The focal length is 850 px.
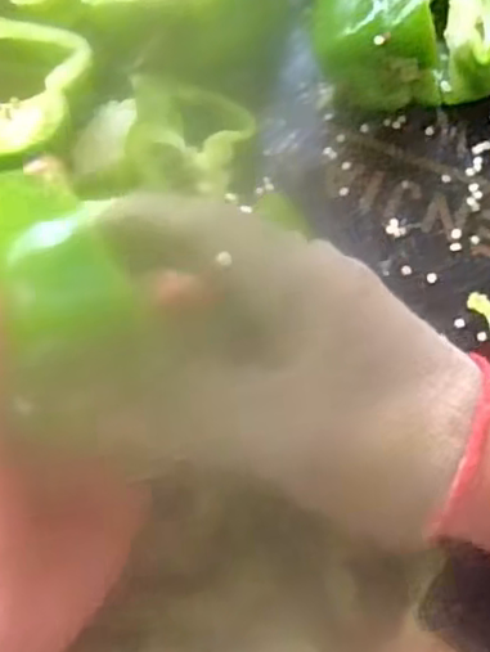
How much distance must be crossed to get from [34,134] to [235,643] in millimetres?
289

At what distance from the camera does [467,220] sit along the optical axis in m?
0.405

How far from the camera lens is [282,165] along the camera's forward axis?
42.2 cm

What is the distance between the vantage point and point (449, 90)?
41.5cm

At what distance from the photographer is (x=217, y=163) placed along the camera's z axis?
406mm

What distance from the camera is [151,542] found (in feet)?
1.596

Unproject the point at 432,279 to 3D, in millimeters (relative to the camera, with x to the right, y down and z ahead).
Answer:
(89, -22, 396)

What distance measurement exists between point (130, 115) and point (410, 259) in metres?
0.151

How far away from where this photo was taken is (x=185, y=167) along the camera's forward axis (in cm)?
40.3

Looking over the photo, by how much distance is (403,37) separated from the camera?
0.370 m

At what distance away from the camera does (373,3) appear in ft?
1.229

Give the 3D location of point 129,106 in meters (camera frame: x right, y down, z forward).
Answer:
(-0.055, -0.106, 0.410)

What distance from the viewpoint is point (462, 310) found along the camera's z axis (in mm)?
388

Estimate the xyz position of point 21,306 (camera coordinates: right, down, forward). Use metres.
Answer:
(-0.056, -0.006, 0.226)
